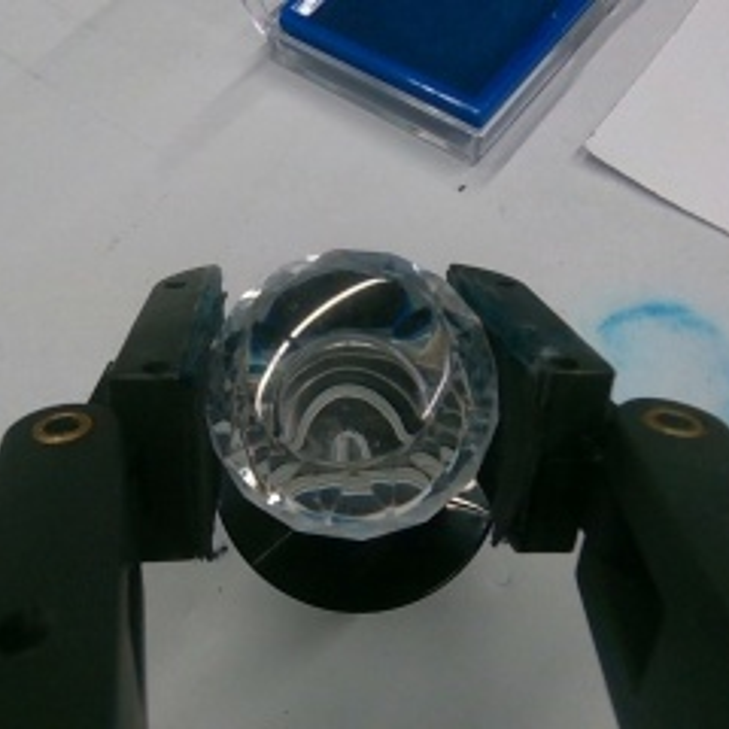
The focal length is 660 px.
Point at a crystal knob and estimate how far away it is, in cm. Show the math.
Location: (350, 384)
Endpoints: (352, 253), (352, 539)
Span in the image = 539 − 253 = 286 px
True span ≈ 4.0 cm
Depth = focal length × true span / span in the image = 660 × 4.0 / 286 = 9.2 cm
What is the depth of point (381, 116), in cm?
21.7
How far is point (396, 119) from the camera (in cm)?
21.3
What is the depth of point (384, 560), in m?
0.107
